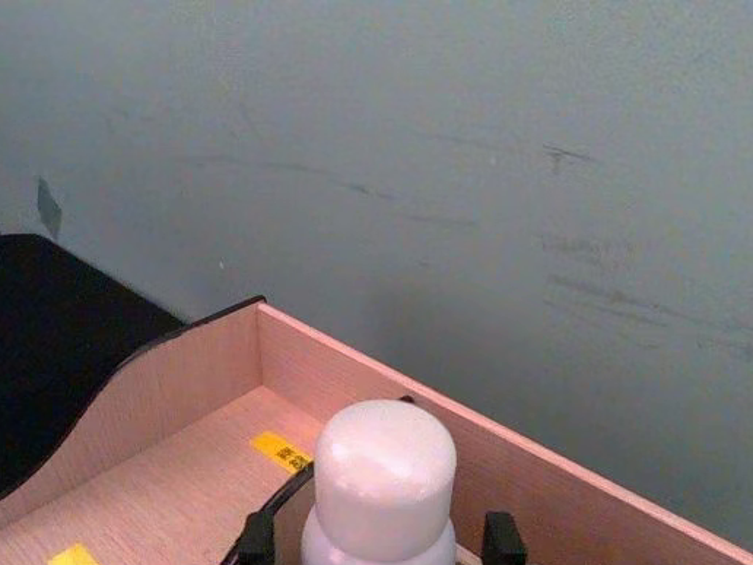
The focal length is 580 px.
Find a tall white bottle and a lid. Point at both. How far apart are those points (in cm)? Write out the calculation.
Tall white bottle: pixel (377, 540), depth ≈ 13.8 cm
Lid: pixel (387, 456), depth ≈ 13.5 cm
Gap in the image plane ≈ 2.1 cm
Depth gap = 13.8 − 13.5 = 0.3 cm
Straight-line distance = √(gap in the image plane² + depth gap²) = √(2.1² + 0.3²) = 2.1 cm
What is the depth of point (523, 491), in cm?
22.9
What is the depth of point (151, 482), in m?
0.272
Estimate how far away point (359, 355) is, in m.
0.272
